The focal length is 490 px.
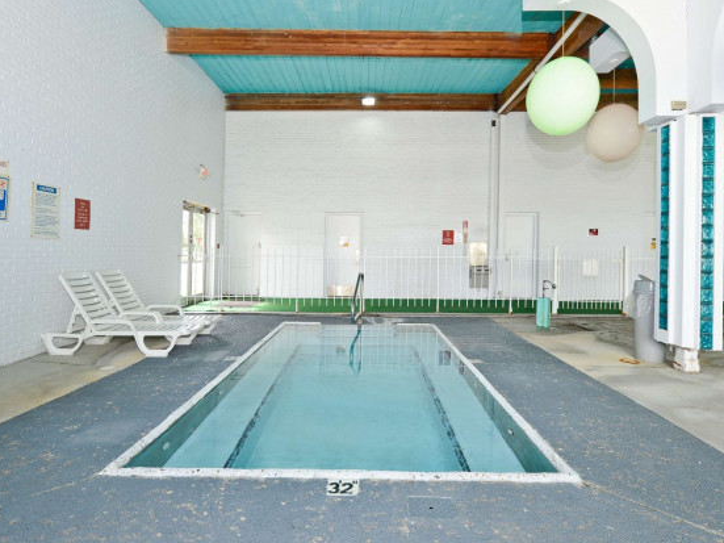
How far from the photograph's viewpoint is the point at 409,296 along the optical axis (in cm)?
1163

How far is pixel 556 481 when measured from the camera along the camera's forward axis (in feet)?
8.29

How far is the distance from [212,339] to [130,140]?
3314mm

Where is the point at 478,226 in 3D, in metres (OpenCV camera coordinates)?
(2.82, -1.07, 11.61)

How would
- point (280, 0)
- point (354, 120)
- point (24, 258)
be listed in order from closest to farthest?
1. point (24, 258)
2. point (280, 0)
3. point (354, 120)

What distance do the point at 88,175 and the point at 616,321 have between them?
8360 mm

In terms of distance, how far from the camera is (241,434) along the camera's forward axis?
368 cm

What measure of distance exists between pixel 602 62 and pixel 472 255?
5.46 m

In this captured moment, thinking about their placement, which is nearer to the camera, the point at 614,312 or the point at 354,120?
the point at 614,312

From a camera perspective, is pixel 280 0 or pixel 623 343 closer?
pixel 623 343

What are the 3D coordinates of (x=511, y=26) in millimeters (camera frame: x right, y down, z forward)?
(2570, -4169, 8210)

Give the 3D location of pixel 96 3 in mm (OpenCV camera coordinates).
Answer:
(-3383, -3439, 6456)

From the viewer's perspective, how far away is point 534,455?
2941 millimetres

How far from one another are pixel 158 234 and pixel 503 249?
7.46 metres

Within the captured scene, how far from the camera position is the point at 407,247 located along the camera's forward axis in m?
11.7

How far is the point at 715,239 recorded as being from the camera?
15.5 feet

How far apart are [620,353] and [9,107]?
7055mm

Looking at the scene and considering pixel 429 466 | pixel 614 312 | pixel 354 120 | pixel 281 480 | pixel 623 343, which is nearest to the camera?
pixel 281 480

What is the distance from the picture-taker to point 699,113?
15.5 ft

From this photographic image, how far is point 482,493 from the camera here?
242 cm

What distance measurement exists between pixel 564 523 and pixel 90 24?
24.0 feet

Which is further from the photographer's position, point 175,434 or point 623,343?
point 623,343

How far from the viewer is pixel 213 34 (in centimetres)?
859
